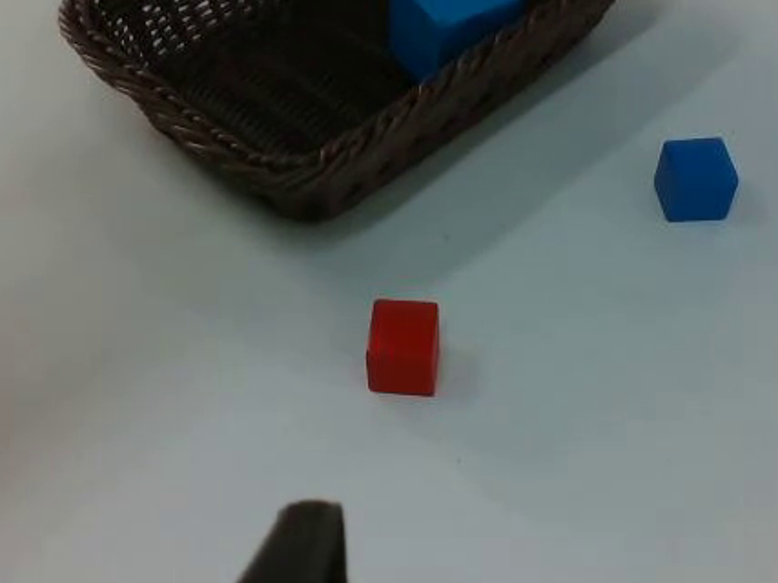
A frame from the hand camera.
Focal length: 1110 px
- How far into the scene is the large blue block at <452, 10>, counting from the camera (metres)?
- approx. 0.555 m
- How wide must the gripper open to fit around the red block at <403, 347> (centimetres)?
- approx. 3.0 cm
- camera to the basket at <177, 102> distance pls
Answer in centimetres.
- approx. 50.9 cm
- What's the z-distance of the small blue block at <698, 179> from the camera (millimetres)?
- approx. 528 mm
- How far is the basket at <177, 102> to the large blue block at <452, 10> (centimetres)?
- approx. 14.7 cm
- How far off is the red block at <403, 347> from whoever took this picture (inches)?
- approx. 18.2 in
